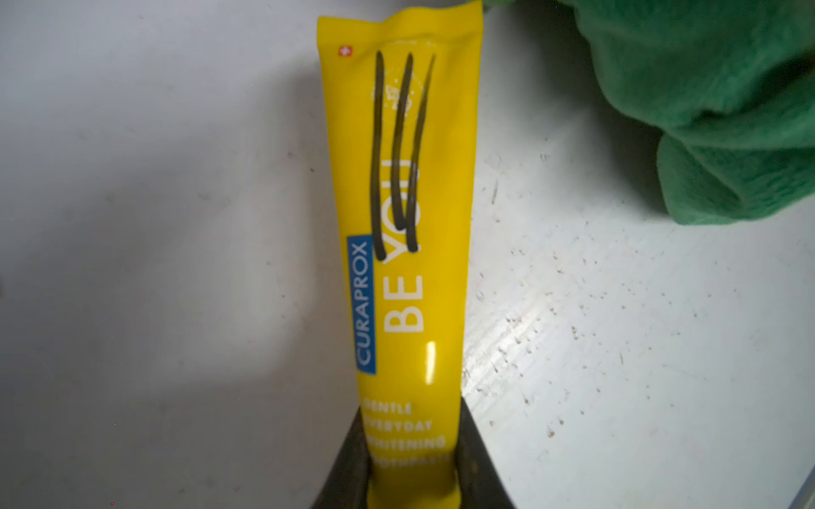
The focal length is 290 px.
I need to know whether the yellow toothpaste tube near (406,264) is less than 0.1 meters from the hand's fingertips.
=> Yes
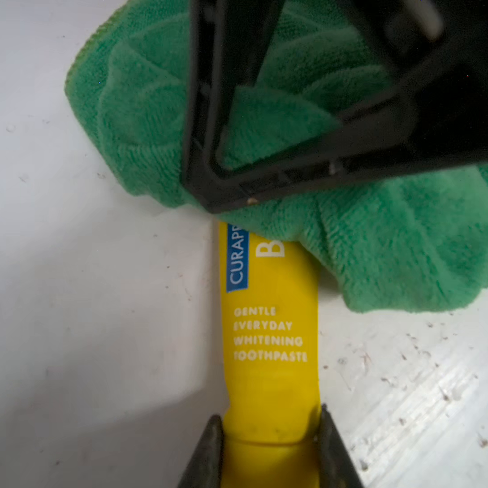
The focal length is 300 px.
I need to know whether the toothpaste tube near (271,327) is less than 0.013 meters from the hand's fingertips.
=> No
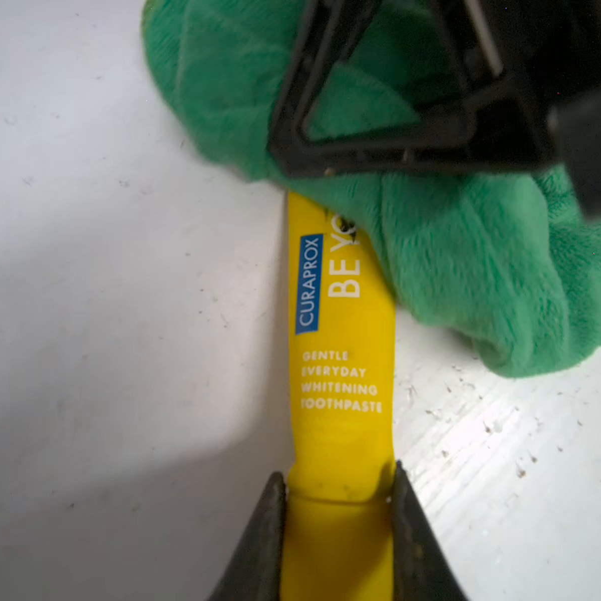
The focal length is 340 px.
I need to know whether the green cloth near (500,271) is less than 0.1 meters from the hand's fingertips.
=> Yes
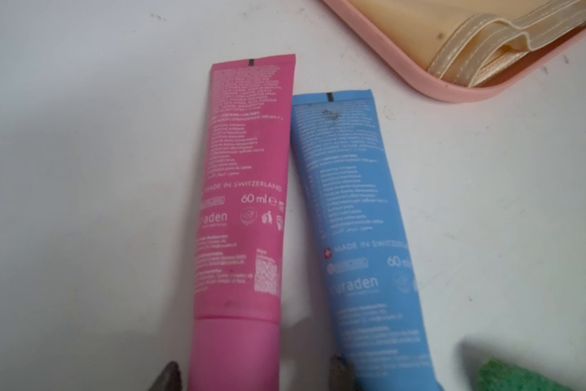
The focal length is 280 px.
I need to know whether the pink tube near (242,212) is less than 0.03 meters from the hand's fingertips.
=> No
